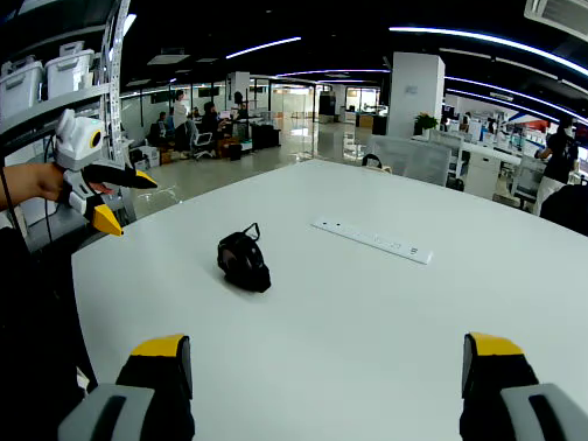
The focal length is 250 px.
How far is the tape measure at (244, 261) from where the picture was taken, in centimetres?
About 38.2 cm.

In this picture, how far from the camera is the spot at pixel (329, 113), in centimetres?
About 537.6 cm.

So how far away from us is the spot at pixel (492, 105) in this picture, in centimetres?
About 431.2 cm.

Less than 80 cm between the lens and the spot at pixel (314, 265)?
Yes.

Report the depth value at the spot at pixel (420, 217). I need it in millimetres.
About 637 mm.

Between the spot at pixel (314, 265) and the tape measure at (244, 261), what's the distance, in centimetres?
About 14.6 cm.

